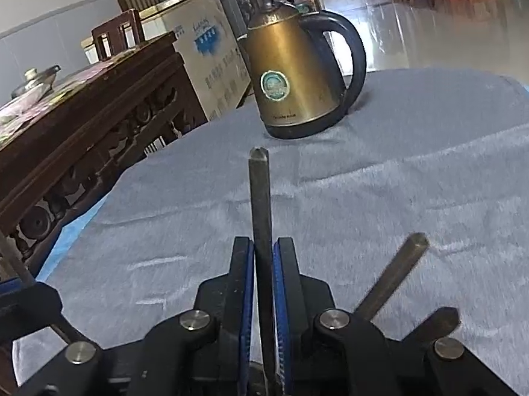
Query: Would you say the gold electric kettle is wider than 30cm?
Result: no
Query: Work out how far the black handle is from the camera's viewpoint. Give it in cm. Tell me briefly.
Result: Approximately 54.6cm.
